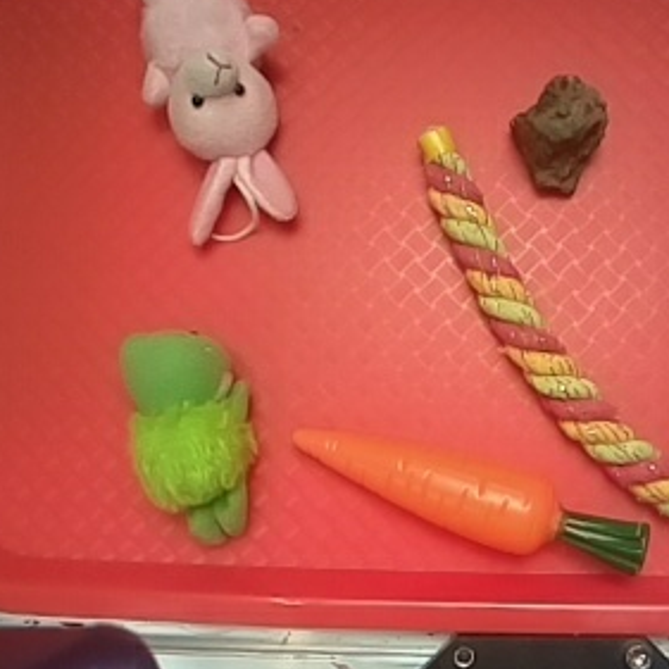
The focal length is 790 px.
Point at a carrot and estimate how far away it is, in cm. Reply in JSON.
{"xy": [455, 494], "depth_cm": 28.6}
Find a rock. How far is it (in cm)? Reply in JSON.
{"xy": [563, 132], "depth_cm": 28.8}
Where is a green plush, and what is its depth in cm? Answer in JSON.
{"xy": [186, 436], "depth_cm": 28.3}
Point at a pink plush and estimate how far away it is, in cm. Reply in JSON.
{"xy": [215, 89], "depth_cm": 28.6}
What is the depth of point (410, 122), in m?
0.32
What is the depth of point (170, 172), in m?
0.32
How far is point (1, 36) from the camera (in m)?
0.33
